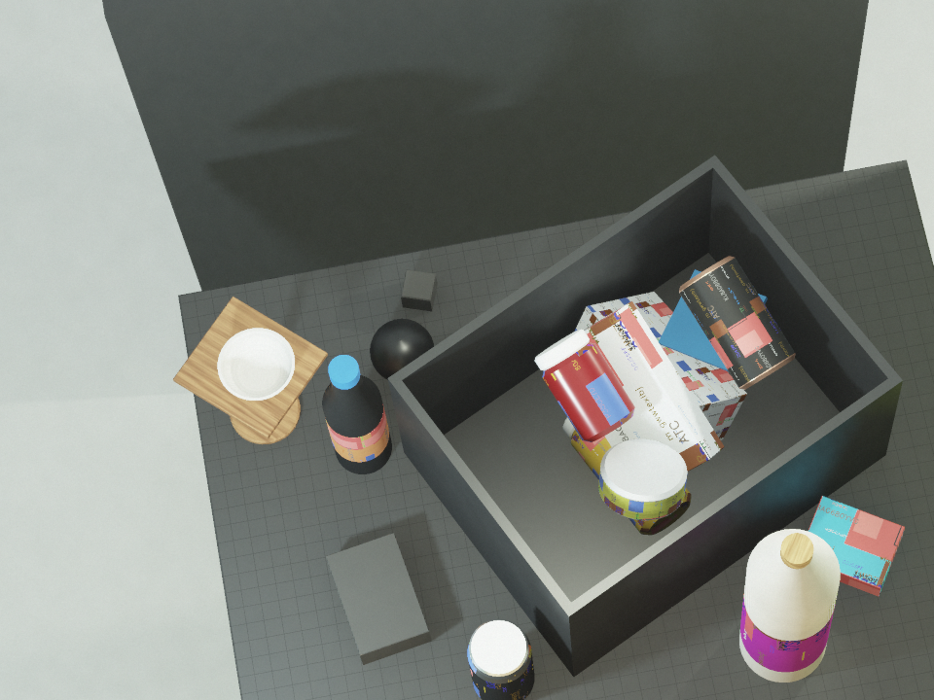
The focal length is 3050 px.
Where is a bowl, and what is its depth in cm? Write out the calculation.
Location: (256, 364)
Endpoints: (218, 364), (294, 364)
Size in pixels = 294 - 218 = 76 px
Physical size ≈ 7.6 cm
Depth = focal length * physical size / size in pixels = 3050 * 7.6 / 76 = 305.0 cm
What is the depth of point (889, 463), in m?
3.151
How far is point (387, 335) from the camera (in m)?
3.162
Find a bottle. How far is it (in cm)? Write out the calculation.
Location: (355, 418)
Endpoints: (326, 421), (382, 407)
Size in pixels = sqrt((382 - 326)^2 + (421 - 407)^2) = 58 px
Physical size ≈ 5.8 cm
Depth = focal length * physical size / size in pixels = 3050 * 5.8 / 58 = 305.0 cm
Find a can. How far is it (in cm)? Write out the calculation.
Location: (736, 322)
Endpoints: (704, 270), (769, 374)
Size in pixels = sqrt((769 - 704)^2 + (374 - 270)^2) = 123 px
Physical size ≈ 12.1 cm
Depth = focal length * physical size / size in pixels = 3050 * 12.1 / 123 = 300.0 cm
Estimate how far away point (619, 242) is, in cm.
304.6
